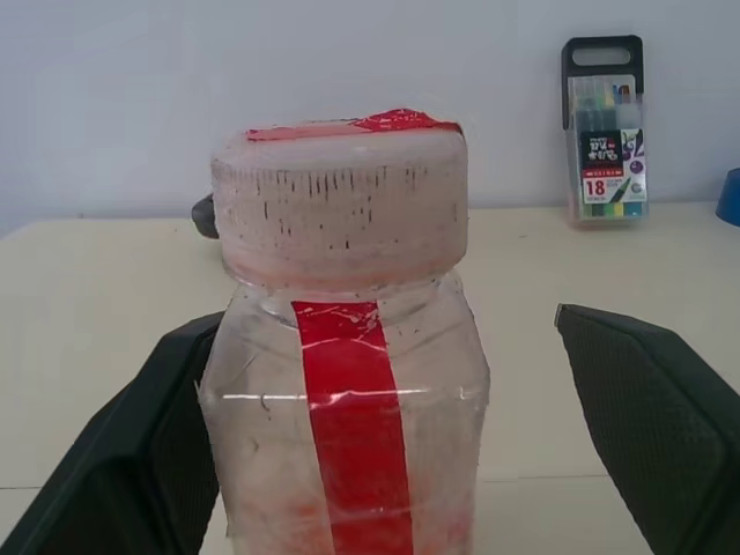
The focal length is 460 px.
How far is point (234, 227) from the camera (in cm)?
6.2
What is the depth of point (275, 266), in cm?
6.4
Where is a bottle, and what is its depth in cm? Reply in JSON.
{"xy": [345, 382], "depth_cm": 6.5}
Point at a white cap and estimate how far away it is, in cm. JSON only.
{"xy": [353, 205], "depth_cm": 6.1}
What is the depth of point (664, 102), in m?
0.496
